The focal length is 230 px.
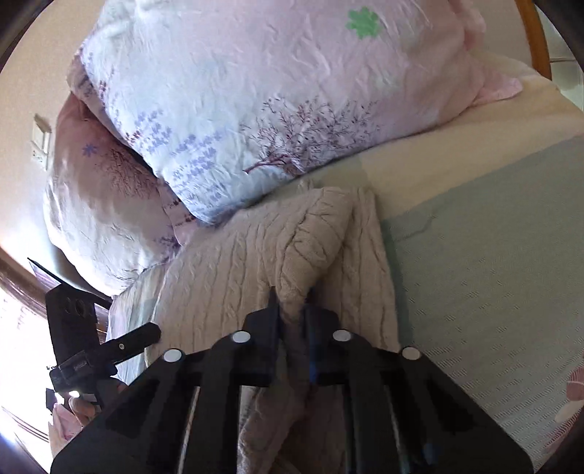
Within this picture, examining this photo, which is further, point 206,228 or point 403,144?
point 206,228

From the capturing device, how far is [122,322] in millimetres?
404

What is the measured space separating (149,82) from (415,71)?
0.719 feet

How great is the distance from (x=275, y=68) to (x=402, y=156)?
0.117 meters

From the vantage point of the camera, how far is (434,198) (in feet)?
0.439

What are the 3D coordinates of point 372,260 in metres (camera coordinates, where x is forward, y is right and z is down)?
(0.121, 0.047, 0.013)

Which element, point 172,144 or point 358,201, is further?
point 172,144

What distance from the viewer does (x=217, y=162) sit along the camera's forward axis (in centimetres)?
20.4

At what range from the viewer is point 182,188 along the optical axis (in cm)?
25.5

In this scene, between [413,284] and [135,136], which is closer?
[413,284]

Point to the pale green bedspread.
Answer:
(492, 255)

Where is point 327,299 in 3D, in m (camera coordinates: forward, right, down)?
(0.117, 0.020, 0.033)

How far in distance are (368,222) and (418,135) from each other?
0.098 metres

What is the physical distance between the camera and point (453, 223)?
0.120m

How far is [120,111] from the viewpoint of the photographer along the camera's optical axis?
16.7 cm

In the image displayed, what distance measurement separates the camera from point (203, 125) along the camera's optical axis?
0.548 feet

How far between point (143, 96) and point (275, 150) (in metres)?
0.144

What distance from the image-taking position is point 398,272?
132mm
